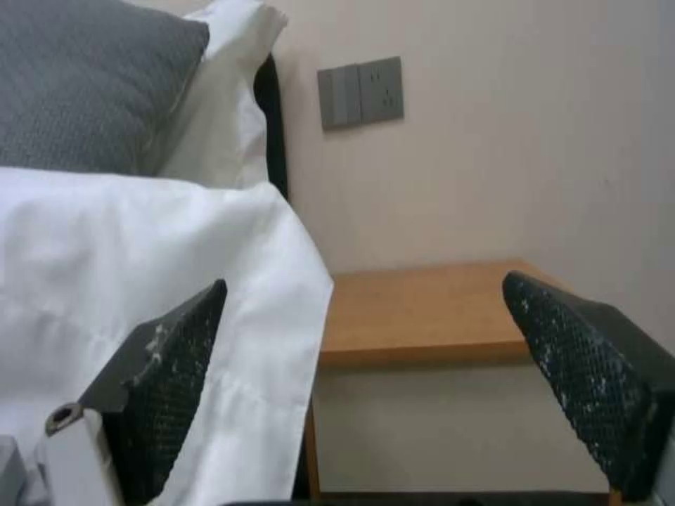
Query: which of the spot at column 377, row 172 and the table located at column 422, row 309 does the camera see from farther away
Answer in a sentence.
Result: That would be the spot at column 377, row 172.
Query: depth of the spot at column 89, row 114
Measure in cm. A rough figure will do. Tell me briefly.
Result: 36 centimetres, roughly.
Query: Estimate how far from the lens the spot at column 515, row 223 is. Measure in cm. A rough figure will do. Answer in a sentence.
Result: I'd say 68 centimetres.
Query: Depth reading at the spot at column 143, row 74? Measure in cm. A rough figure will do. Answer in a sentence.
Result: It's roughly 43 centimetres from the lens.
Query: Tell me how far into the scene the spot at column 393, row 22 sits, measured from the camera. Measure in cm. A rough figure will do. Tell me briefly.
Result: 63 centimetres.
